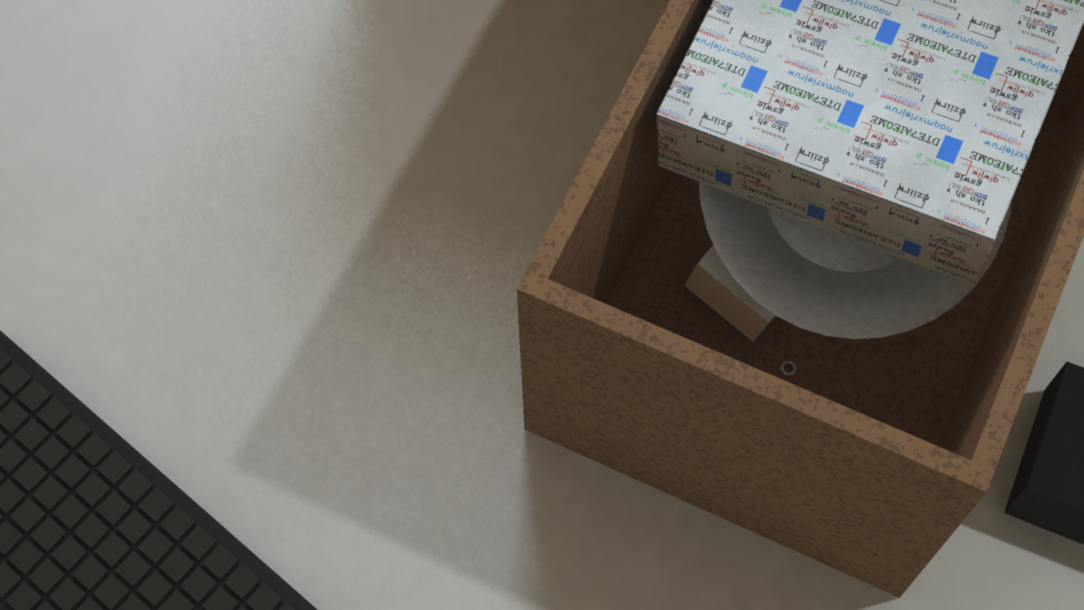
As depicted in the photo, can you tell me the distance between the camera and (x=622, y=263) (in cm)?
106.3

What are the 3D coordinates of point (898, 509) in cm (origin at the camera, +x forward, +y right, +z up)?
(86.4, 19.4, -11.1)

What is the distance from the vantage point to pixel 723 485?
0.96m

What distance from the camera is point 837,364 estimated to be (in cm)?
105.2

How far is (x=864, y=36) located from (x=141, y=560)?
539 millimetres

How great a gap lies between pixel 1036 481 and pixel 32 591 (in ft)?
2.03

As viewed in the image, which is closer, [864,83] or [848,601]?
[864,83]

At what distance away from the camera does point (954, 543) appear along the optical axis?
100.5cm

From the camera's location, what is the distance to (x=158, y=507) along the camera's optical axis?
100.1 centimetres

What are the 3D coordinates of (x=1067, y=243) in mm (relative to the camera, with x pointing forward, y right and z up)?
(846, 280, 33)

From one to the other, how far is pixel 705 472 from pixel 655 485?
0.230ft

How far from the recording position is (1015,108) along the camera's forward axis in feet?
2.86

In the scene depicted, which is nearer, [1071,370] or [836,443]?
[836,443]

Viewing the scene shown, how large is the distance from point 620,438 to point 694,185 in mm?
223

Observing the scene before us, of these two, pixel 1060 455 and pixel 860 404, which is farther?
pixel 860 404

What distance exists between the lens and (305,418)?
3.422ft

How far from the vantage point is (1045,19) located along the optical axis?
0.89 m

